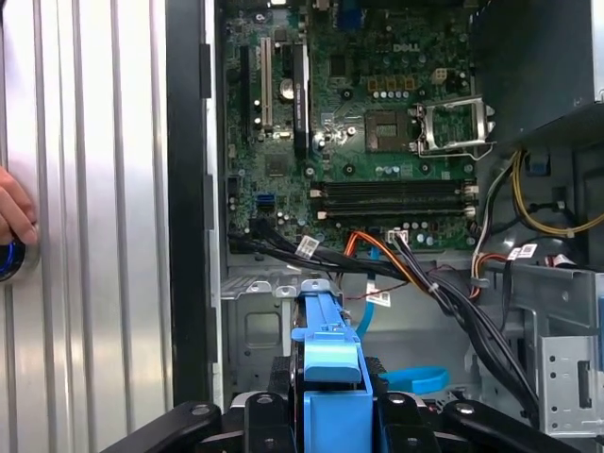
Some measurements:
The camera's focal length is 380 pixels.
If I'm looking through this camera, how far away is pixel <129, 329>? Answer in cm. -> It's 38.3 centimeters away.
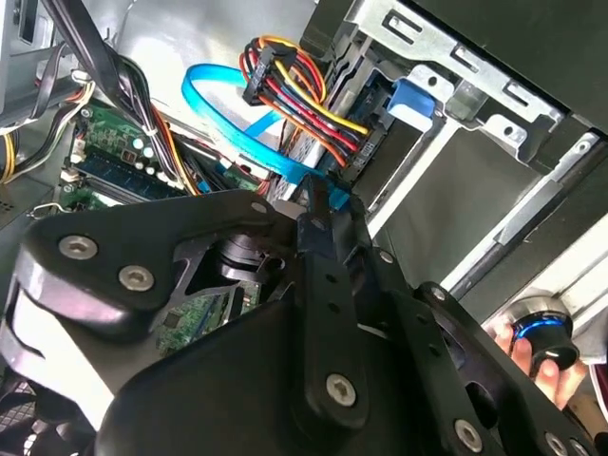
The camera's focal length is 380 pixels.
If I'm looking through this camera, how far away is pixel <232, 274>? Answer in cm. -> It's 10.7 centimeters away.
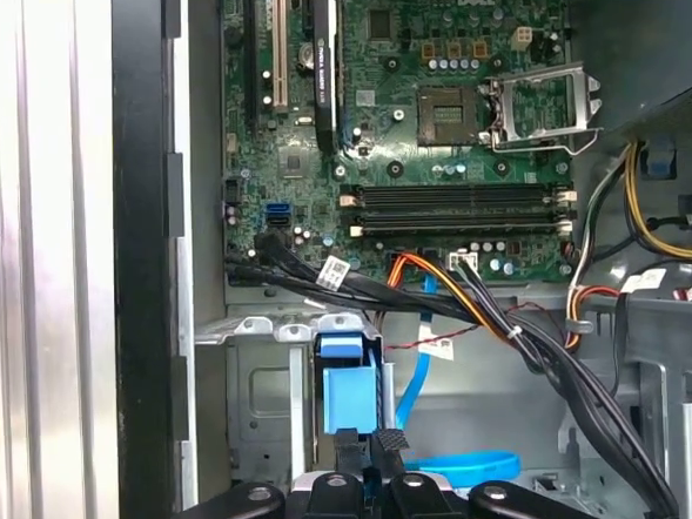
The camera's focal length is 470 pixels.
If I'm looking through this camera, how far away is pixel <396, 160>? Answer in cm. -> It's 33.2 centimeters away.
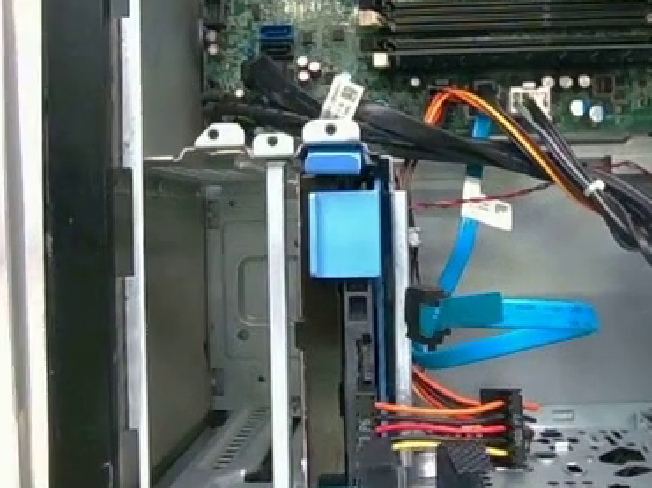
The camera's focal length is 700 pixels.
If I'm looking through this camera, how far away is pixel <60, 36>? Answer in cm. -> It's 20.2 centimeters away.
